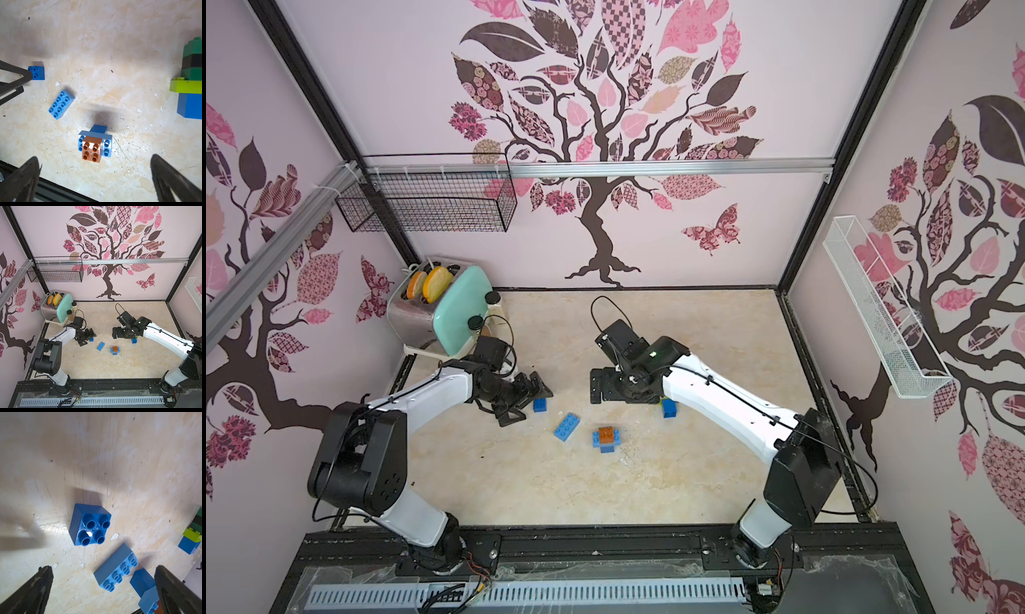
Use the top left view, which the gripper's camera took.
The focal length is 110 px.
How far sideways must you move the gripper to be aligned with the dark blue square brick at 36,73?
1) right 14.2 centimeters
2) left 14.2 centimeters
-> 2
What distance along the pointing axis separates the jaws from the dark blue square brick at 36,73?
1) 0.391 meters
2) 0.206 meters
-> 2
